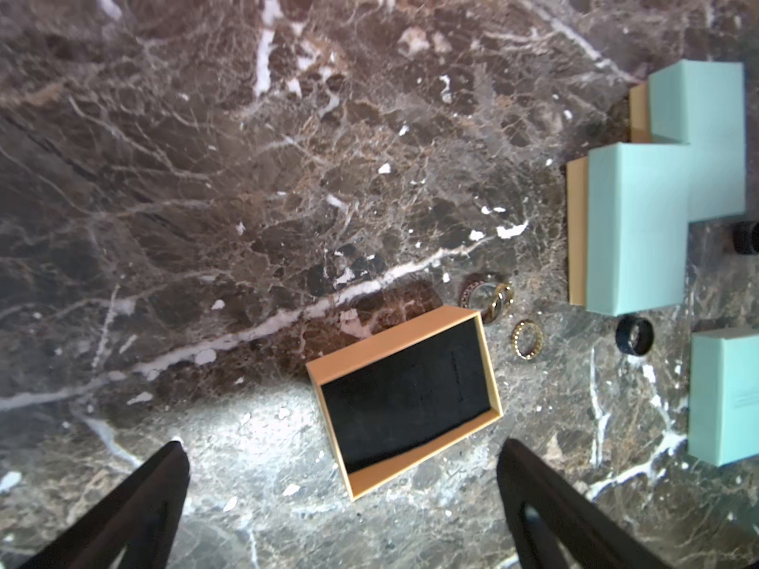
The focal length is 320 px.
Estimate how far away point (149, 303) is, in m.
0.13
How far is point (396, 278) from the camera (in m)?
0.16
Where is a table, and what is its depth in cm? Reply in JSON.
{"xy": [139, 196], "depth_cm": 12.4}
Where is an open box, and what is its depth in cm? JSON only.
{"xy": [405, 394], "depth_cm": 13.7}
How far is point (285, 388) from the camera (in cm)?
14.4
